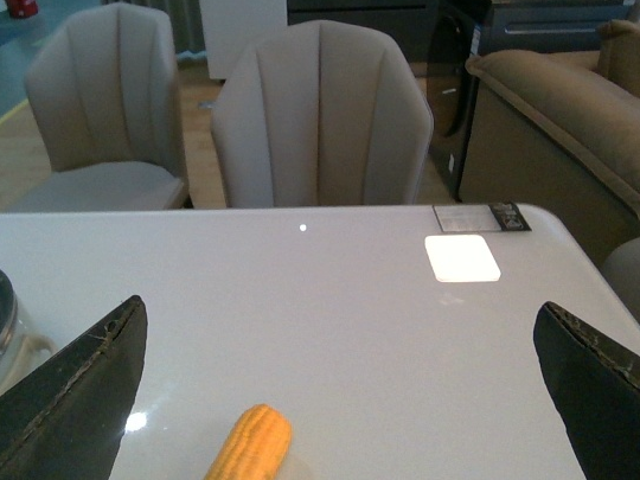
Prompt: Is the corn seen at (248, 450) positioned to the left or right of the gripper in this frame?
Response: Left

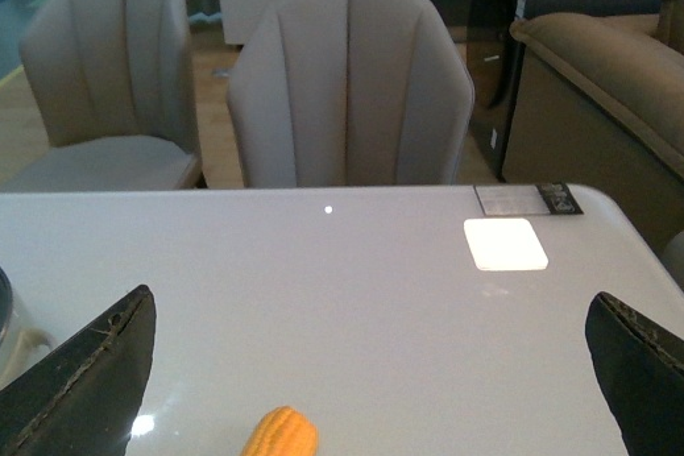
Prompt: Is the corn seen at (268, 454) positioned to the left or right of the gripper in this frame?
Response: Left

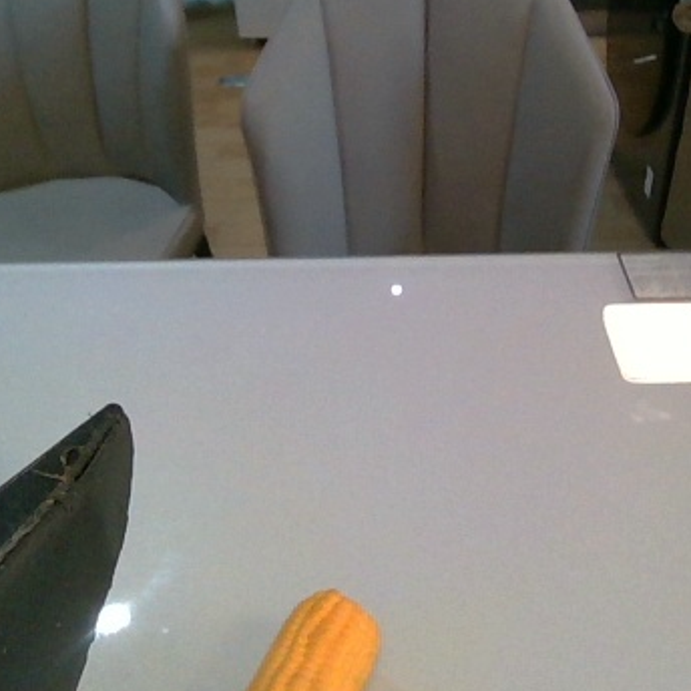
Prompt: Is the bare yellow-orange corn cob seen at (304, 661) positioned to the left or right of the gripper in this frame?
Response: Left

